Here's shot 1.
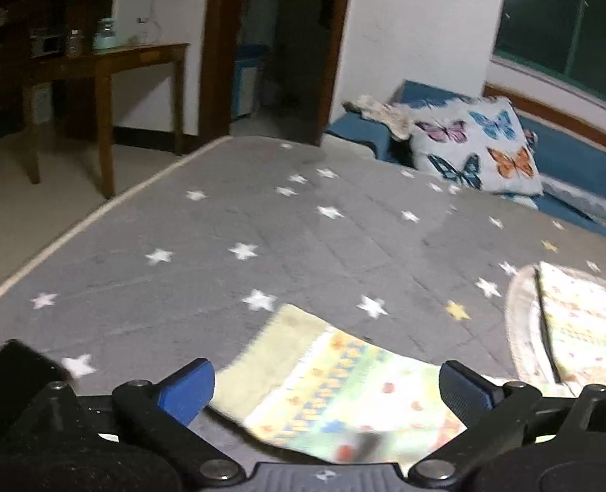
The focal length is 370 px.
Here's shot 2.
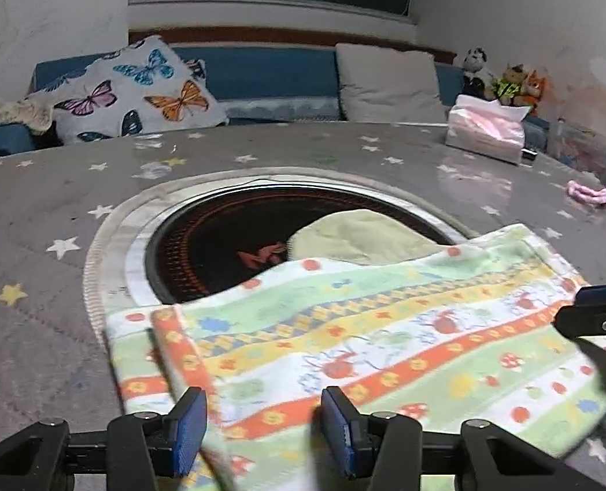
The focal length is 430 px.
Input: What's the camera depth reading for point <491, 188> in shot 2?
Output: 0.48 meters.
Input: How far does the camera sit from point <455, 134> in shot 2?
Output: 0.62 meters.
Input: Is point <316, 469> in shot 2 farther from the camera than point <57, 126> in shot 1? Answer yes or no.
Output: No.
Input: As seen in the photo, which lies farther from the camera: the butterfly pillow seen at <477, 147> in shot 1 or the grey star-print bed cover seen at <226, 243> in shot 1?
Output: The butterfly pillow.
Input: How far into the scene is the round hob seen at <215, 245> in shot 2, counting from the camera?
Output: 0.31 meters.
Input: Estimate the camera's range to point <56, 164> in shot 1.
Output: 2.29 meters.
